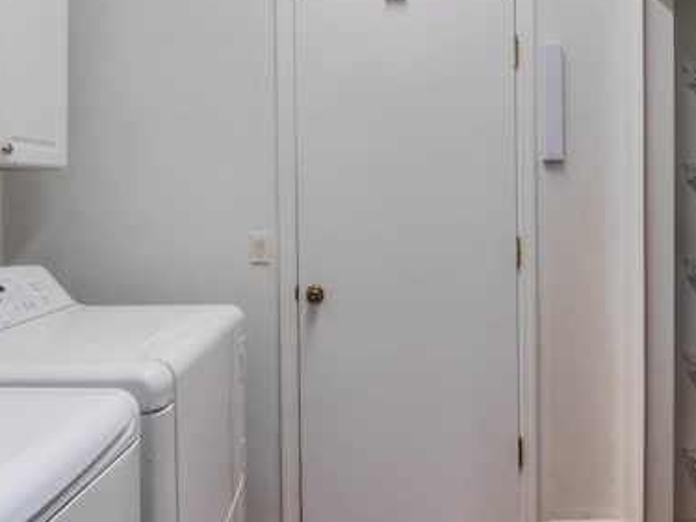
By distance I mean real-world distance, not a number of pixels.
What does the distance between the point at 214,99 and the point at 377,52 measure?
59 centimetres

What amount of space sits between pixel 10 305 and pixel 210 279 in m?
0.62

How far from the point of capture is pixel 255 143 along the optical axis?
6.87ft

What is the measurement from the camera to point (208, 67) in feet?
6.80

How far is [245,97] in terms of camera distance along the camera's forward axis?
2074 millimetres

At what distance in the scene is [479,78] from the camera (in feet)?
6.55

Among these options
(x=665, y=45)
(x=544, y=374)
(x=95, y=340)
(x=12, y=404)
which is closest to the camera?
(x=12, y=404)

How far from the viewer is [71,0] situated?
2.07m

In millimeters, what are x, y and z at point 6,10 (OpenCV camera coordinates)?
(-903, -672, 1607)

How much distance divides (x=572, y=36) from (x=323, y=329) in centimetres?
135

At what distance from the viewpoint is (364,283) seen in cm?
211

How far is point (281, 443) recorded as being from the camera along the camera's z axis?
2.19 m

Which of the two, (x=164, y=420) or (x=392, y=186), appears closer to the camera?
(x=164, y=420)

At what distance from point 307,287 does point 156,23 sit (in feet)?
3.47

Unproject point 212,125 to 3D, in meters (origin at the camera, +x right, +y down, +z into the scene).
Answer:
(-0.47, -0.48, 2.10)

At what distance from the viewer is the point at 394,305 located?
211 cm

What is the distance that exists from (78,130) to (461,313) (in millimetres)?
1474

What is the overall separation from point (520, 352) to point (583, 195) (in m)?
0.59

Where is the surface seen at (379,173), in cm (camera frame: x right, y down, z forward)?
(11, -31, 206)

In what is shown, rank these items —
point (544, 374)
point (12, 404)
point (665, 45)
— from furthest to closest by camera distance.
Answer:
point (544, 374), point (665, 45), point (12, 404)

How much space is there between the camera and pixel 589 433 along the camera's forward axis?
213 cm

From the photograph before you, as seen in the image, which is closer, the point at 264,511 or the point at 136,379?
the point at 136,379

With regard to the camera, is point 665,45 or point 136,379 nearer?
point 136,379
